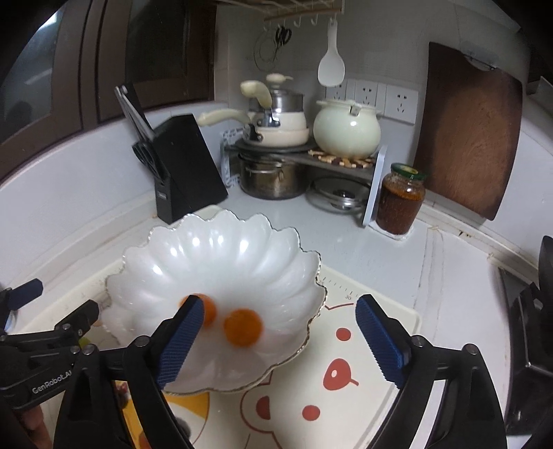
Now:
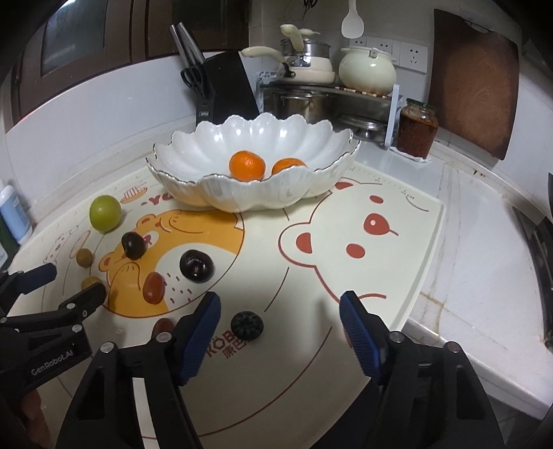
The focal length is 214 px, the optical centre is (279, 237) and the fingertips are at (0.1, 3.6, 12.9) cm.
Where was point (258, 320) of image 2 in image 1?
out of view
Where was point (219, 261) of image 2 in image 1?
[192, 424]
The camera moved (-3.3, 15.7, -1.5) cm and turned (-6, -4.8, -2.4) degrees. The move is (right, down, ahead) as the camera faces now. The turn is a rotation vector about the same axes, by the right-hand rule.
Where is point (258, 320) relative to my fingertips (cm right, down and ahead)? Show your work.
In image 1: out of view, so can't triangulate
Estimated depth ≈ 13.5 cm
Right of the camera ≈ -1.4 cm
Down from the camera ≈ 5.5 cm
Offset = (right, down, depth) - fingertips = (-1.4, 5.5, 13.5) - (0.1, 3.6, 12.9) = (-1.5, 1.9, 0.6) cm
Between the fingers? no
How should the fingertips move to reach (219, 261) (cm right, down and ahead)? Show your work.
In image 1: (192, 424)
Lens distortion: too large to triangulate
Estimated depth ≈ 18.9 cm
Right of the camera = (x - centre x) × depth / focal length = (219 - 279) × 18.9 / 214 = -5.3 cm
Down from the camera = (y - centre y) × depth / focal length = (261 - 237) × 18.9 / 214 = 2.1 cm
Offset = (right, down, depth) - fingertips = (-5.3, 2.1, 18.9) - (0.1, 3.6, 12.9) = (-5.4, -1.5, 6.0) cm
Between the fingers? no
